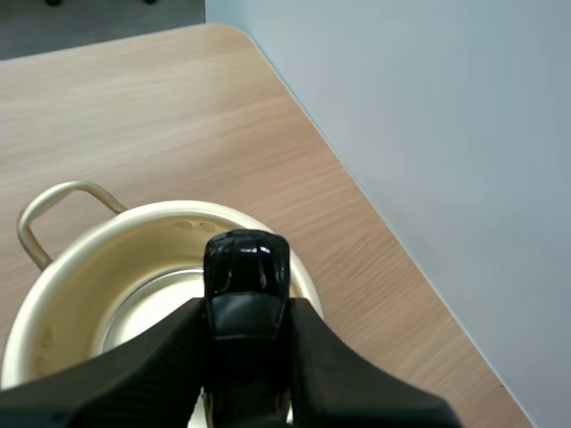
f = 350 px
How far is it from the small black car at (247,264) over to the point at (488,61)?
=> About 17.5 centimeters, straight-line.
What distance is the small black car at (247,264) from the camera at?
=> Close to 10.5 centimeters.
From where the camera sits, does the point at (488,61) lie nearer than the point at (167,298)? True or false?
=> True.
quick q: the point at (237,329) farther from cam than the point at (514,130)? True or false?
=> False.
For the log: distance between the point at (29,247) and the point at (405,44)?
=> Straight line: 26.1 centimeters.
